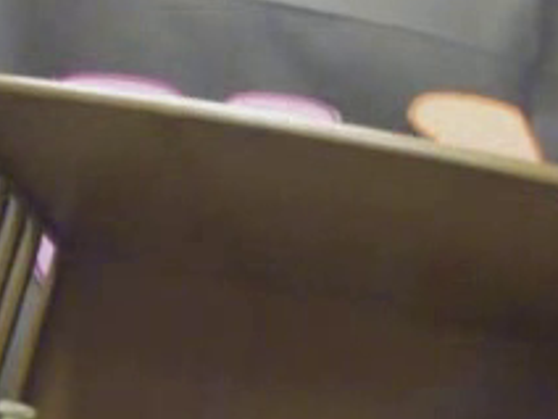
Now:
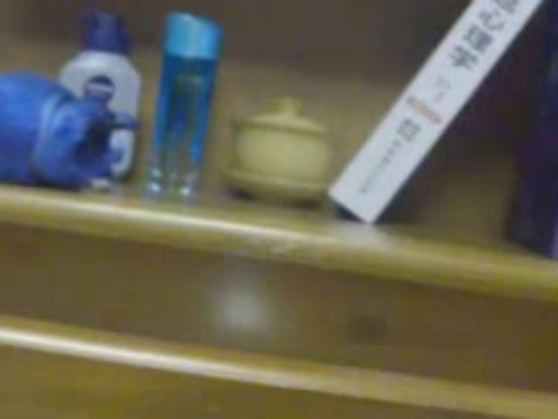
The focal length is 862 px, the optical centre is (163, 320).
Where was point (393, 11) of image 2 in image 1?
out of view
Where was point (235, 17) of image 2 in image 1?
out of view
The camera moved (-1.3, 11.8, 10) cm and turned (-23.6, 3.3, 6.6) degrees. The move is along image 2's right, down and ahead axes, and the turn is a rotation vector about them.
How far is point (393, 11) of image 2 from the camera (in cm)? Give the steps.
Same point in image 1: out of view, so can't triangulate
Depth by eye ≈ 63.0 cm
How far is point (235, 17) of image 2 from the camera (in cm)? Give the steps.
Same point in image 1: out of view, so can't triangulate
Depth by eye ≈ 64.4 cm
